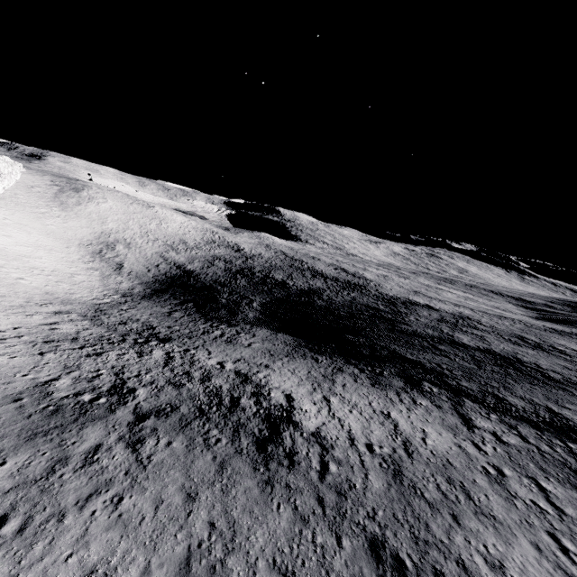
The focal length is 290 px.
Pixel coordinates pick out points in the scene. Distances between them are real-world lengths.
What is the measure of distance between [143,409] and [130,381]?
4132mm

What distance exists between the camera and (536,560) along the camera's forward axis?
1000 cm

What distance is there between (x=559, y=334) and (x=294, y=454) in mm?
69888

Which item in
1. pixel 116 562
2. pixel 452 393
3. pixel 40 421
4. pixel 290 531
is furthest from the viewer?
pixel 452 393

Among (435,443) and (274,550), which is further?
(435,443)

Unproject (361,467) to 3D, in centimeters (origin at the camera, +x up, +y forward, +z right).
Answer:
(-834, 1345, 338)

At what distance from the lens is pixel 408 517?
11.0m

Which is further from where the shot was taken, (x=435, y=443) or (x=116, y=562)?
(x=435, y=443)

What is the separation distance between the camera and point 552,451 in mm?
17484

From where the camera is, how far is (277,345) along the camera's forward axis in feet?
114

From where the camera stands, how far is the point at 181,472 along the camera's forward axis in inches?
446

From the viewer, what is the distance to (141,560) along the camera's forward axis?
310 inches

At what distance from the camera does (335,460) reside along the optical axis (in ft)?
45.0

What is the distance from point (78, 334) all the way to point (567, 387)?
159ft

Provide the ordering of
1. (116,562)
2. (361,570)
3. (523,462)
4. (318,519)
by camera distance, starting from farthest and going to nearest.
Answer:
(523,462) → (318,519) → (361,570) → (116,562)

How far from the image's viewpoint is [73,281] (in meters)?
49.7

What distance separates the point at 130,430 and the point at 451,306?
252ft

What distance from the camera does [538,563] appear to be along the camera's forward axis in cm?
991

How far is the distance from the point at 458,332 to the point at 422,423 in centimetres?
3394

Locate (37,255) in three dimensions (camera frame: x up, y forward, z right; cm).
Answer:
(594, 5206, -4531)

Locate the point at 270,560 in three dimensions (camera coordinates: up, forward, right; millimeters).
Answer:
(-7987, 8477, -517)

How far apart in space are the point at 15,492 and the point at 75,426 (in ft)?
13.0

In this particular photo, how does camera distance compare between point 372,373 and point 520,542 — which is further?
point 372,373
